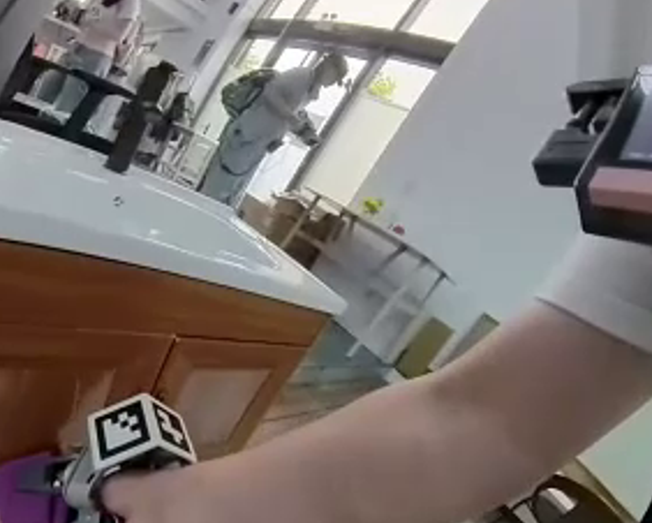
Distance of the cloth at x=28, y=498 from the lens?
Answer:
23.0 cm
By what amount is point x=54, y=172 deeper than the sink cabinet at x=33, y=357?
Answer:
15.9 cm
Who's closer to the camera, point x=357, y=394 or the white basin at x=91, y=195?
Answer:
The white basin at x=91, y=195
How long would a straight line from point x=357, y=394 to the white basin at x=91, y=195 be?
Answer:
179.2 cm
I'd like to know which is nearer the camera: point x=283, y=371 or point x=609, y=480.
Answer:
Point x=283, y=371
